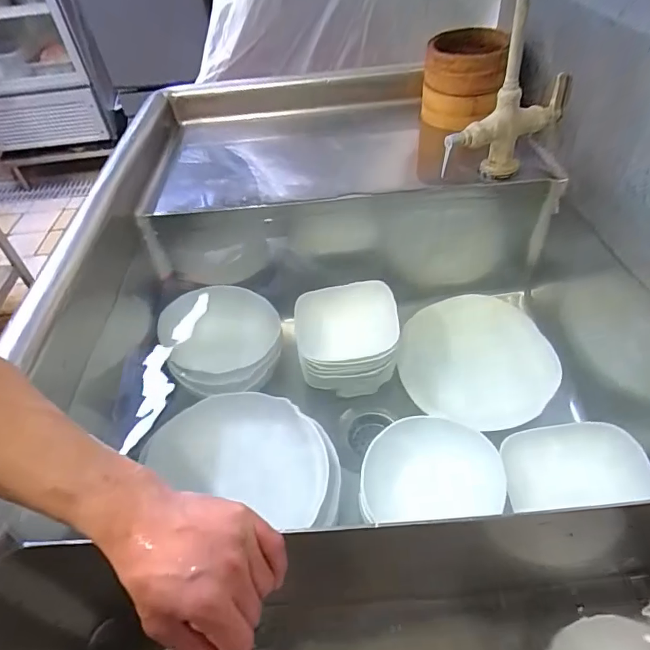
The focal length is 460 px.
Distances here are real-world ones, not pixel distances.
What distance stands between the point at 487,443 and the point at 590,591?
0.553 feet

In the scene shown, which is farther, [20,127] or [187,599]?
[20,127]

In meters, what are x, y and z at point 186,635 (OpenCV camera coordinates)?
(-0.088, 0.198, 0.293)

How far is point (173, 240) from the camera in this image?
26.37 inches

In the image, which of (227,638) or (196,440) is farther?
(196,440)

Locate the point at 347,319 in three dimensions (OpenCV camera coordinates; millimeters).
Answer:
(30, -7, 618)

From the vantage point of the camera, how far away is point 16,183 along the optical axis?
7.826 feet

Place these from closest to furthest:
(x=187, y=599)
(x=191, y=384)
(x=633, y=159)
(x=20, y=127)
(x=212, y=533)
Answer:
(x=187, y=599) → (x=212, y=533) → (x=633, y=159) → (x=191, y=384) → (x=20, y=127)

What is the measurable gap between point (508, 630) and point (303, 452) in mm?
279

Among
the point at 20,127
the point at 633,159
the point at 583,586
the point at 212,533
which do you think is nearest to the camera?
the point at 212,533

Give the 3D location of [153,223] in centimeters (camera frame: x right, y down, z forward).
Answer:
(-24.5, -14.5, 65.5)

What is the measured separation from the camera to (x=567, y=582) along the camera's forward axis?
45.7 cm

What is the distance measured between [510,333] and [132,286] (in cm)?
54.5

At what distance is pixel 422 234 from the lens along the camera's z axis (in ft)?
2.133

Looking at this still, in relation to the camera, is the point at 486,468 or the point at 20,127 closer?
the point at 486,468

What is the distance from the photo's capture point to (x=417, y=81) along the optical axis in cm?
82.4

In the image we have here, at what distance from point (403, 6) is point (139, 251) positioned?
723 mm

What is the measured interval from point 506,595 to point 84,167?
100.97 inches

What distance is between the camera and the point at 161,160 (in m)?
0.804

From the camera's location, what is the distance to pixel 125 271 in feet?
2.185

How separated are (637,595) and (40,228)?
252.5 centimetres

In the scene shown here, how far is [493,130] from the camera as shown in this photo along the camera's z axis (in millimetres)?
612

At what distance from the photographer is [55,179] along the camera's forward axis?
7.693ft
